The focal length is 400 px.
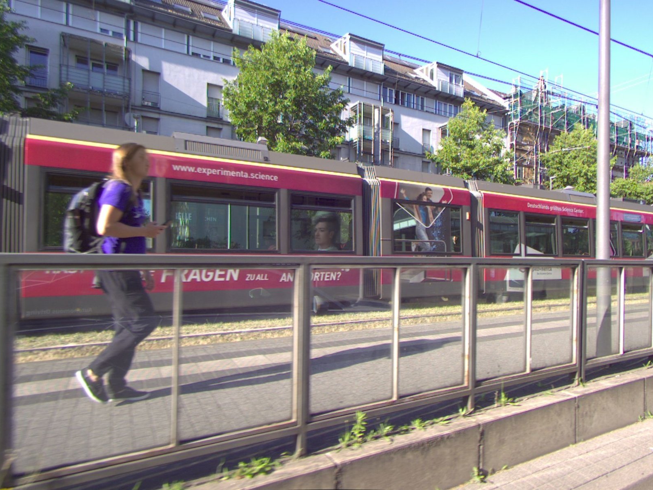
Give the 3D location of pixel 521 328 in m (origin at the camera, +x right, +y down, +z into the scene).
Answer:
(2.47, 1.01, 5.01)

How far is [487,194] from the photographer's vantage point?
1112cm

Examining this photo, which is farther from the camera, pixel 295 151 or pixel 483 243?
pixel 483 243

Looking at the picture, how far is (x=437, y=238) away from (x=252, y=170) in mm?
4992

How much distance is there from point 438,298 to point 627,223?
365 inches

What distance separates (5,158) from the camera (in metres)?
6.10

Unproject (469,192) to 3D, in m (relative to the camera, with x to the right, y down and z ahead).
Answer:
(3.87, -1.36, 10.72)

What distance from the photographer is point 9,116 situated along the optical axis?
6324 mm

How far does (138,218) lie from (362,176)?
6.93m

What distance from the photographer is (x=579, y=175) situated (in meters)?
35.3

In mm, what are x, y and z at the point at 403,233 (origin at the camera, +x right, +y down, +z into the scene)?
(1855, -259, 9627)

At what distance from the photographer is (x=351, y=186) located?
8.93m

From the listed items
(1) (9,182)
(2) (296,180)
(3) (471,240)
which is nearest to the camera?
(1) (9,182)

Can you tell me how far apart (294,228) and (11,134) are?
15.5 feet

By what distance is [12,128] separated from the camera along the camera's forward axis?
6.27 m

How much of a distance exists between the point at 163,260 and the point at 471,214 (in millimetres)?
10161

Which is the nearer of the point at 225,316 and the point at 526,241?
the point at 225,316

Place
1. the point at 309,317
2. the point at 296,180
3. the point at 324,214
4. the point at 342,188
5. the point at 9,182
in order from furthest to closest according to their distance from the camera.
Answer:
the point at 324,214, the point at 342,188, the point at 296,180, the point at 309,317, the point at 9,182

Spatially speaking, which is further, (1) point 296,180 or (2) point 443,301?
(2) point 443,301

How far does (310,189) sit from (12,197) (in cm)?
497

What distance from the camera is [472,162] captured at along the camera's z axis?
3042cm

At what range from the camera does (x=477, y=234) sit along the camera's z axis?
10.8m

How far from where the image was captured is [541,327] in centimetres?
495
